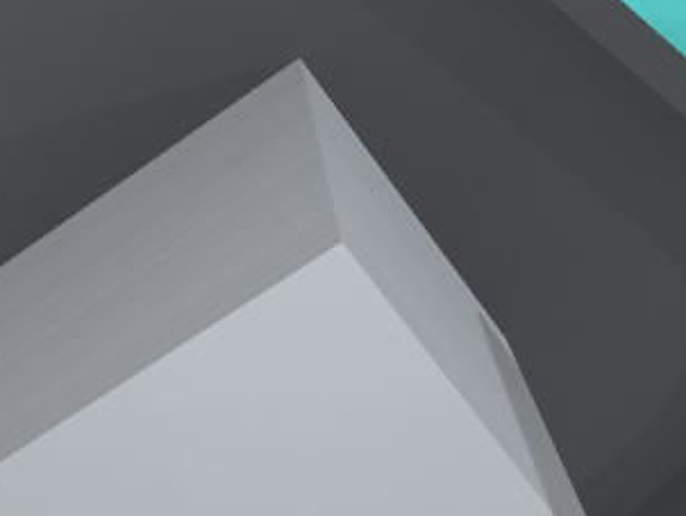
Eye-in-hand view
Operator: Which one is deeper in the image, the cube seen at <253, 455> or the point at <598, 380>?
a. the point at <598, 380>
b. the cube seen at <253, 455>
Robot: a
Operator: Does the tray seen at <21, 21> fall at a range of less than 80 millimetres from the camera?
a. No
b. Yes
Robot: a
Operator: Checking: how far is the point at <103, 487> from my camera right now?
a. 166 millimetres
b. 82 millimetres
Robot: b
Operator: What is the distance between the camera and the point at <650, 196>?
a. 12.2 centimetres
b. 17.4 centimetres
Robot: a
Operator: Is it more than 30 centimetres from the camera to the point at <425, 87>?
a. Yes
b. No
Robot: b
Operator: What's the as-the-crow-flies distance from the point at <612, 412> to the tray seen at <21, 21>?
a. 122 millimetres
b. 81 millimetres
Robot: b
